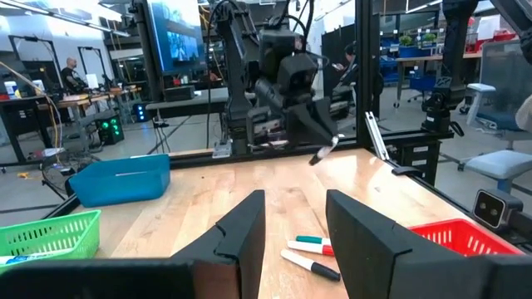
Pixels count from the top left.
**Give the straight-line distance between the red basket located at column 455, row 233 and the tool tip.**
309 mm

**how much sideways and how much vertical for the gripper to target the green marker located at column 307, row 239**
46 mm right and 196 mm down

**Along the approach axis only, how far from the fingertips to the green marker located at column 307, row 239?**
226 mm

